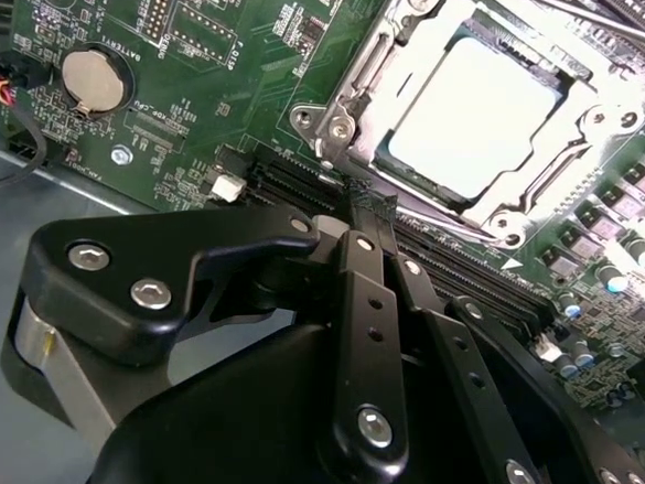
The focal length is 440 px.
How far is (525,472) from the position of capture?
0.066 metres

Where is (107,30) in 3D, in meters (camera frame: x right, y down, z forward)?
(-0.069, -0.068, 0.140)

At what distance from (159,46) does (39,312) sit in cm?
10.3

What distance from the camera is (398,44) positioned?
5.20 inches

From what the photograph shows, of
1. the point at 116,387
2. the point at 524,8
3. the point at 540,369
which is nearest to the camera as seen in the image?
the point at 116,387

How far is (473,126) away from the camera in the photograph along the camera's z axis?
0.141 meters

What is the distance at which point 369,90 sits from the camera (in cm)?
13.9

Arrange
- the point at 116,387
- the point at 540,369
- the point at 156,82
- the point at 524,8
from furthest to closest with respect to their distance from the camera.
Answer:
1. the point at 156,82
2. the point at 524,8
3. the point at 540,369
4. the point at 116,387

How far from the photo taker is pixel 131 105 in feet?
0.501

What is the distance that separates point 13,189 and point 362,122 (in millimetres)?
121

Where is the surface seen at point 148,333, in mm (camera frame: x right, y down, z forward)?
(-27, 14, 67)

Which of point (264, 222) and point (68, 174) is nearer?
point (264, 222)

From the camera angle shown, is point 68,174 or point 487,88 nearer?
point 487,88

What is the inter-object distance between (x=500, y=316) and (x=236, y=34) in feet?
0.505

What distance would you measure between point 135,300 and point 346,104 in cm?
9.9

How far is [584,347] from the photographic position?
19.5 centimetres

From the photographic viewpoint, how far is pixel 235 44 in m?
0.140

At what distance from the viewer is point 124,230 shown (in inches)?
3.23

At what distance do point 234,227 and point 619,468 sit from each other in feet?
0.297

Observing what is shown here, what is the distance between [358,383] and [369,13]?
112mm

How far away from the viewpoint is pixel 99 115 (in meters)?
0.148

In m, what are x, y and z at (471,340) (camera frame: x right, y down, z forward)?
(0.033, 0.022, 0.097)
